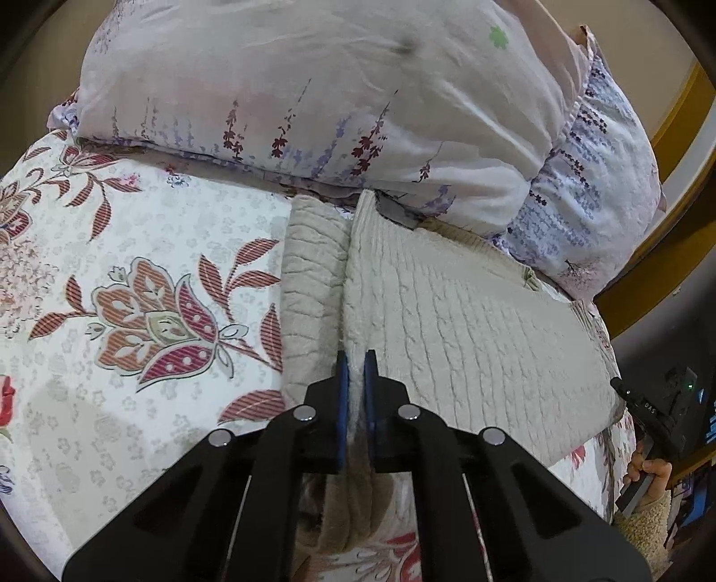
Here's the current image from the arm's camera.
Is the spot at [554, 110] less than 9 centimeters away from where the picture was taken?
No
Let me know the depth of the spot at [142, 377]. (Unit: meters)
0.095 meters from the camera.
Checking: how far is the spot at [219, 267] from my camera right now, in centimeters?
Roughly 15.0 centimeters.
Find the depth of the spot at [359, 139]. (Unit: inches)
Somewhere near 7.2 inches.
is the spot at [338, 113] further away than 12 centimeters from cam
Yes
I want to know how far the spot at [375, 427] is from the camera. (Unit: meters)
Depth: 0.076 meters.
